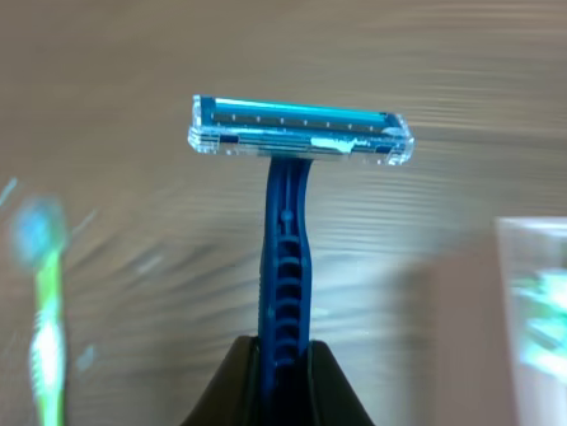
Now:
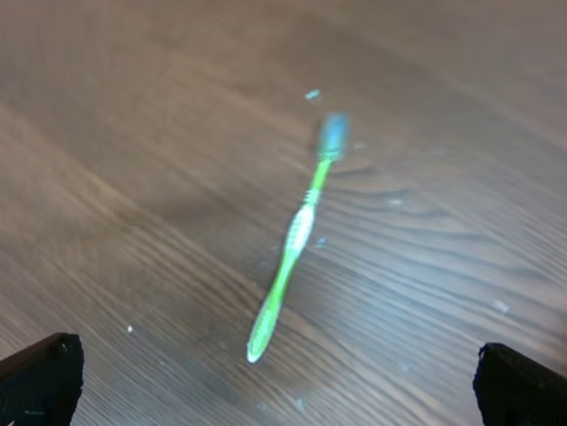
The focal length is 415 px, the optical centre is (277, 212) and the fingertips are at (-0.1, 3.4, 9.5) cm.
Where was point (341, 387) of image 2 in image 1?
out of view
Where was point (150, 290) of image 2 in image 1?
out of view
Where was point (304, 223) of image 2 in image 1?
[47, 354]
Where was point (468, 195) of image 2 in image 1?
[227, 212]
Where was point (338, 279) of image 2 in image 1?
[129, 391]
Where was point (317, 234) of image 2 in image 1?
[76, 353]
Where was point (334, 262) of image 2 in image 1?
[117, 373]
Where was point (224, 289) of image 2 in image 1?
out of view
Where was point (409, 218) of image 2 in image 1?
[180, 270]
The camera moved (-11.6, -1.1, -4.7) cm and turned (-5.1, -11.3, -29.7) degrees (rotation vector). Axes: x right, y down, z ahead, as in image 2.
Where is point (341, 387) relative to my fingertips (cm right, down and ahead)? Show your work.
In image 1: out of view, so can't triangulate
Depth by eye ~ 28.9 cm
Right of the camera = (x - centre x) * depth / focal length = (341 - 277) * 28.9 / 415 = 4.5 cm
Down from the camera = (y - centre y) * depth / focal length = (387 - 212) * 28.9 / 415 = 12.2 cm
From the fingertips = (right, down, depth) - fingertips = (4.5, 12.2, 28.9) - (-0.1, 3.4, 9.5) = (4.6, 8.8, 19.4) cm
Is that point where the fingertips would close? no
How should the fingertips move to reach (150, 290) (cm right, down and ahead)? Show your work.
In image 1: out of view, so can't triangulate
Depth by eye ~ 30.4 cm
Right of the camera = (x - centre x) * depth / focal length = (150 - 277) * 30.4 / 415 = -9.3 cm
Down from the camera = (y - centre y) * depth / focal length = (290 - 212) * 30.4 / 415 = 5.7 cm
From the fingertips = (right, down, depth) - fingertips = (-9.3, 5.7, 30.4) - (-0.1, 3.4, 9.5) = (-9.2, 2.3, 20.9) cm
Is that point where the fingertips would close? no
